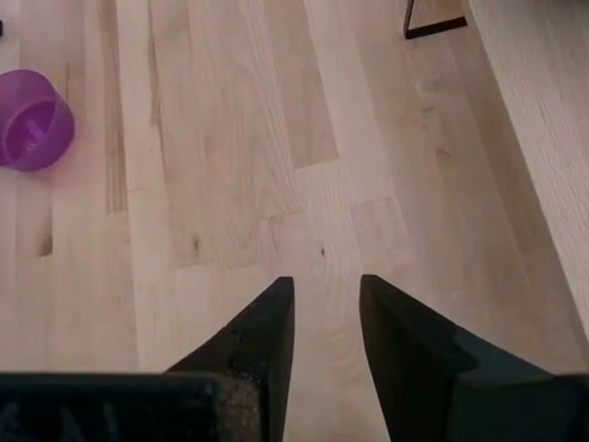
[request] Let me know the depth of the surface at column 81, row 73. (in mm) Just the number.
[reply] 491
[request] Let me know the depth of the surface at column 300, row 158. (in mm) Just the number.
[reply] 417
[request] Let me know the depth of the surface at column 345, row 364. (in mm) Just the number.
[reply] 358
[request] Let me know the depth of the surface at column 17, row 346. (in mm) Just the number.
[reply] 409
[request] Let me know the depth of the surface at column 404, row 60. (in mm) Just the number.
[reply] 429
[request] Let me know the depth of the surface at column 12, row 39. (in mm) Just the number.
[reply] 523
